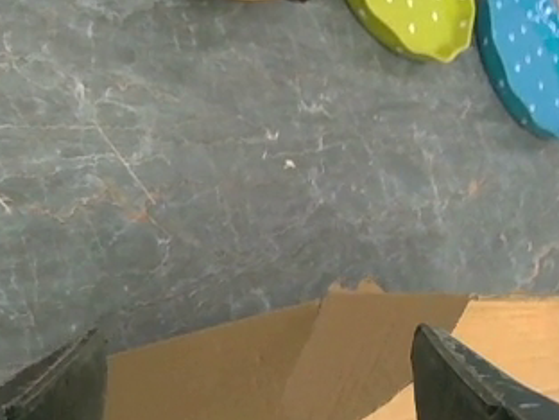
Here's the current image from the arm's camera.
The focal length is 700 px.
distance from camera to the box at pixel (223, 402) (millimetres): 261
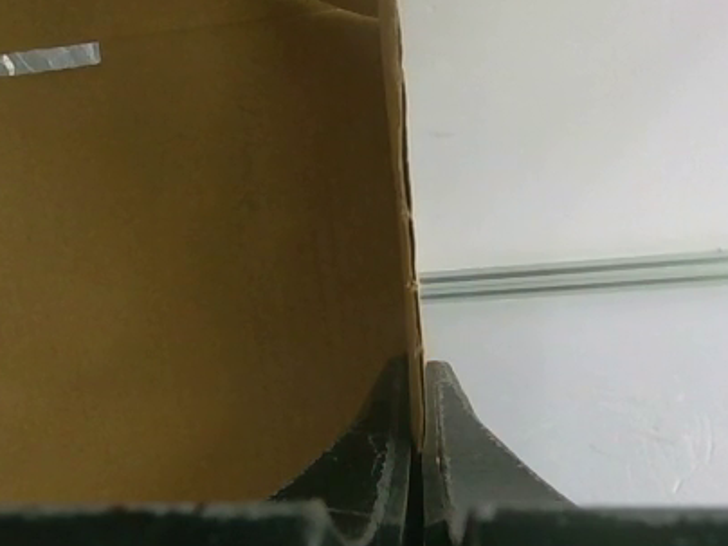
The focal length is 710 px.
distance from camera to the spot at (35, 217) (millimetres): 157
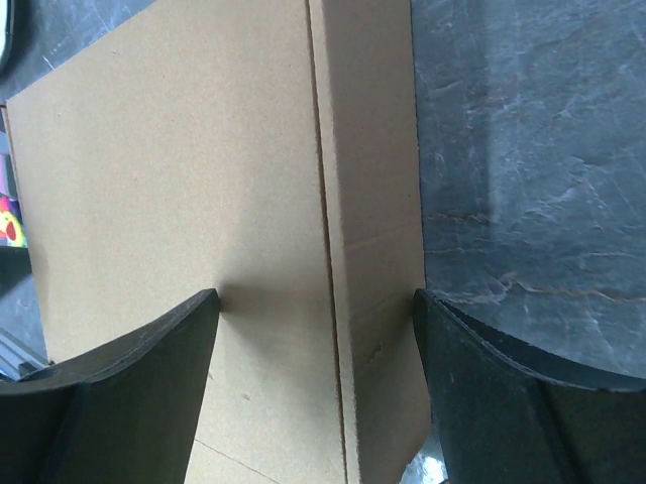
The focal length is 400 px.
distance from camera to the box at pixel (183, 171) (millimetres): 151
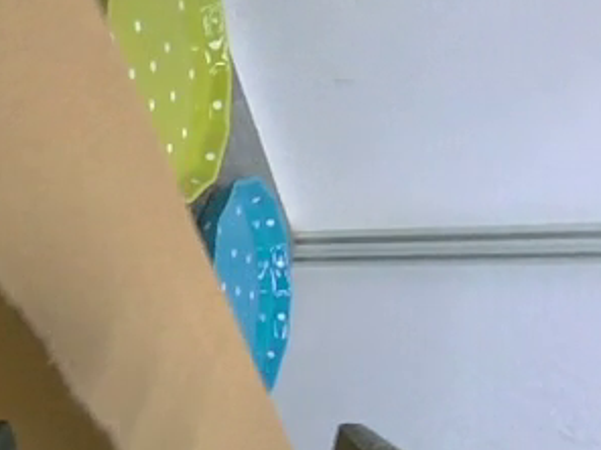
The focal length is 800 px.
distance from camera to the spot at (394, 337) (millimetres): 815
